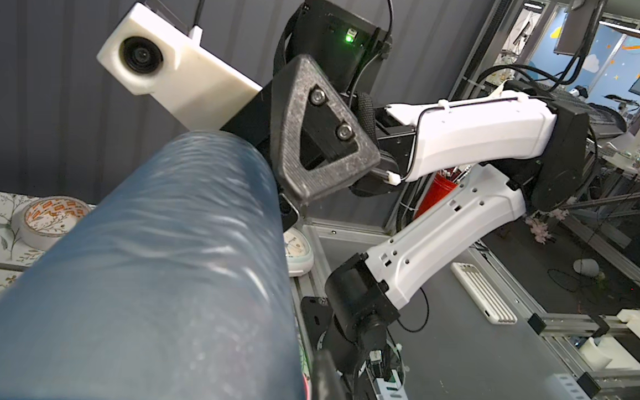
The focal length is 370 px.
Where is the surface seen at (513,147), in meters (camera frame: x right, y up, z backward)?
(0.200, 0.053, -0.397)

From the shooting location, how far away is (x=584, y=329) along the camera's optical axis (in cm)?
83.4

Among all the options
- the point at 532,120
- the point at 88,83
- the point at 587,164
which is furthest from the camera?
the point at 88,83

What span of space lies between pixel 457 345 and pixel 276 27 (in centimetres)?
57.7

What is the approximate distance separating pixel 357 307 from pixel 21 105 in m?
0.56

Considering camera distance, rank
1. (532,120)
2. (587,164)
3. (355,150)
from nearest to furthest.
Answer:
(355,150), (532,120), (587,164)

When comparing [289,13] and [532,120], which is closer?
[532,120]

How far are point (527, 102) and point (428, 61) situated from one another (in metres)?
0.31

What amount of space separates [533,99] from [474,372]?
0.42 m

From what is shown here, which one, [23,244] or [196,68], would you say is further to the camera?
[23,244]

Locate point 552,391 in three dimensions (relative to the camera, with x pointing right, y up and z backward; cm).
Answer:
(38.0, -29.0, -66.8)

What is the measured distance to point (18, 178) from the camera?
0.60m

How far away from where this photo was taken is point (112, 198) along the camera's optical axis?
9.7 cm

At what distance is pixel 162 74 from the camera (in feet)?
0.64

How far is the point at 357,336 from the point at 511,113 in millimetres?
288

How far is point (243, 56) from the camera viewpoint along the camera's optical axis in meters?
0.58

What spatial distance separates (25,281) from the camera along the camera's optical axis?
2.60 inches

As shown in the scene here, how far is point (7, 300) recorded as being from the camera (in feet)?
0.20

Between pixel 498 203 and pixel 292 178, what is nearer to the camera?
pixel 292 178

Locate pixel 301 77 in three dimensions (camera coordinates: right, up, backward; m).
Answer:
(-0.009, 0.056, -0.175)

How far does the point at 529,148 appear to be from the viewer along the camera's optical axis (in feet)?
1.32

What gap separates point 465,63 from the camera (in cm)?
70.3

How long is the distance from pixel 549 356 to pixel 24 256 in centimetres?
87.6
